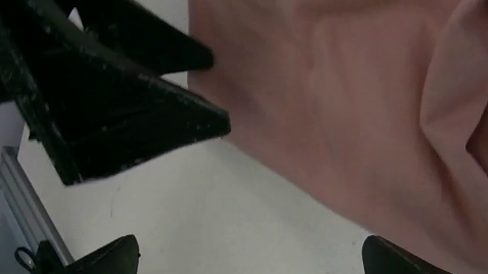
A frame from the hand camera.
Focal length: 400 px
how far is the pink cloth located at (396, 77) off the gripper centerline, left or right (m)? Right 0.074 m
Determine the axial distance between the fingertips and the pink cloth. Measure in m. 0.097 m
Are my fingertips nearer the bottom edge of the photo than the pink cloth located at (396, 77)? Yes
